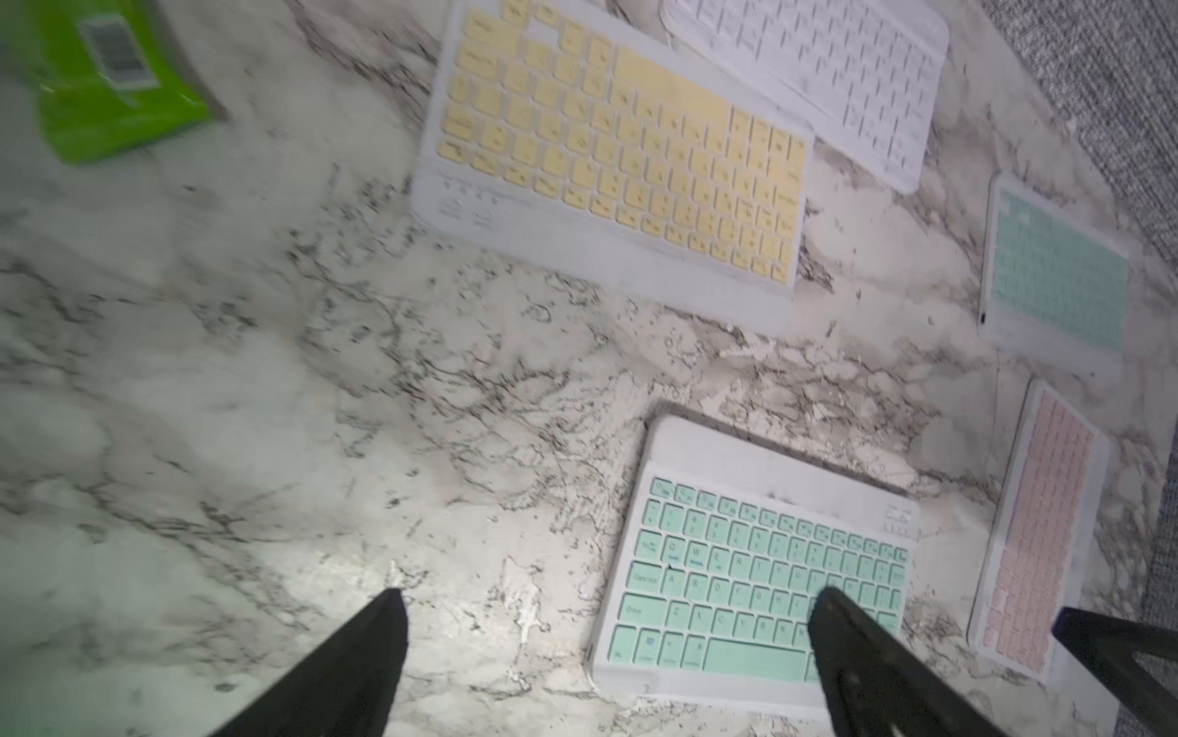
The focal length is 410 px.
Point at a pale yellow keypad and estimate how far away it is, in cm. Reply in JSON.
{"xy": [566, 116], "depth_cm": 23.7}
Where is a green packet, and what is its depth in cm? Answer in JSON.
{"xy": [112, 96], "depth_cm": 16.1}
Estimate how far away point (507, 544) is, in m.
0.223
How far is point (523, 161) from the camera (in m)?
0.227
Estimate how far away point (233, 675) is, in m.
0.181
